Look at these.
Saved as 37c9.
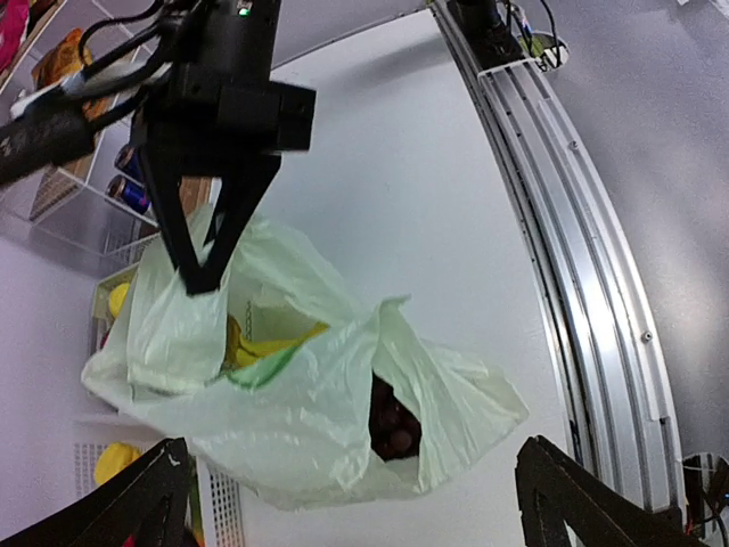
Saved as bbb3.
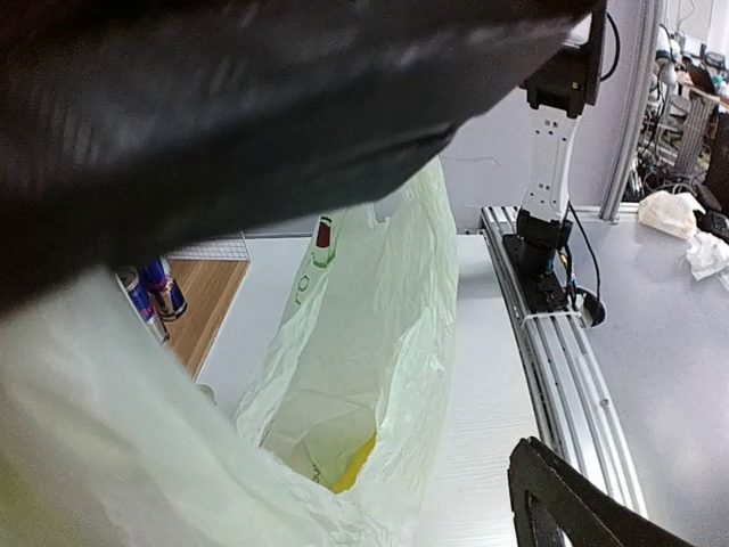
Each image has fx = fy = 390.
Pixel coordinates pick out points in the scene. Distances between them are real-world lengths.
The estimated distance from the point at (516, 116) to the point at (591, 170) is 23 centimeters.
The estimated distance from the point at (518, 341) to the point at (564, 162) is 27 centimeters.
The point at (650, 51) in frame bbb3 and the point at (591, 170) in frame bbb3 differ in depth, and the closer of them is the point at (650, 51) in frame bbb3.
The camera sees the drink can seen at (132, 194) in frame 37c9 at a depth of 57 centimeters.
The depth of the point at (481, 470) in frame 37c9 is 35 centimeters.
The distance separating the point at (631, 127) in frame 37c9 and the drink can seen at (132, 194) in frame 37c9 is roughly 75 centimeters.
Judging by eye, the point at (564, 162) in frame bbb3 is 43 centimeters from the camera.
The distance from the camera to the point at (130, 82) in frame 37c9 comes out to 13 centimeters.
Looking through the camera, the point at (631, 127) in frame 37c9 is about 39 centimeters away.
